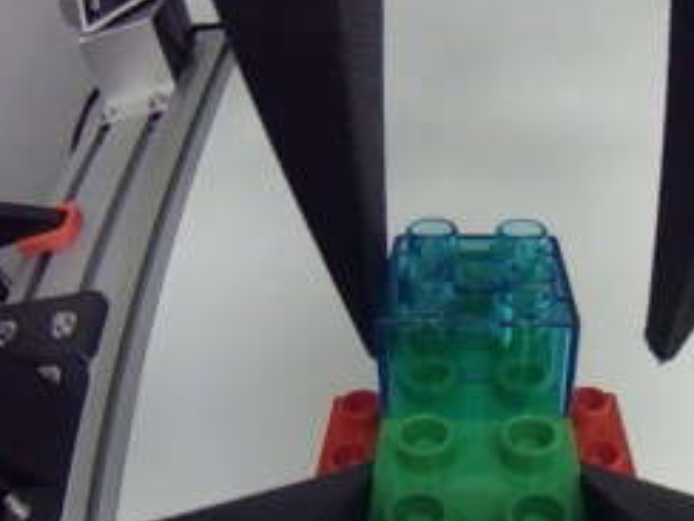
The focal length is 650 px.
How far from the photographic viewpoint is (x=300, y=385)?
28.9 centimetres

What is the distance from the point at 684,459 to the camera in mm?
223

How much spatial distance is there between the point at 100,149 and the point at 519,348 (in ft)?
1.158

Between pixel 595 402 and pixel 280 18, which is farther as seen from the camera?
pixel 595 402

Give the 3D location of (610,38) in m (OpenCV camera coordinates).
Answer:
(0.189, -0.170, 0.436)

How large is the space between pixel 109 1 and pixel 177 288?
0.191m

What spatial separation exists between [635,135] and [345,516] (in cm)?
34.4

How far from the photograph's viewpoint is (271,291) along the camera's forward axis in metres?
0.332

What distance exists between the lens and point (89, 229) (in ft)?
1.103

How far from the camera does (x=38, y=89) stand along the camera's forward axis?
1.534 meters

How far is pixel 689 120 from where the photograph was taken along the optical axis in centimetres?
9.5

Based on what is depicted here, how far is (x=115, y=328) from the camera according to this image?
11.63 inches

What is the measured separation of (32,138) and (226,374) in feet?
4.973

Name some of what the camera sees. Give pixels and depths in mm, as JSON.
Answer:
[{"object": "green brick", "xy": [476, 511], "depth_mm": 89}]

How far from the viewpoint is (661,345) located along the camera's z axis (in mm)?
105

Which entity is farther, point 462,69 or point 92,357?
point 462,69

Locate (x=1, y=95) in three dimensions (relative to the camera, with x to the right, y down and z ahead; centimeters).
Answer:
(-88.0, -41.1, 142.0)

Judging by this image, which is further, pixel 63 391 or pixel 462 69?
pixel 462 69
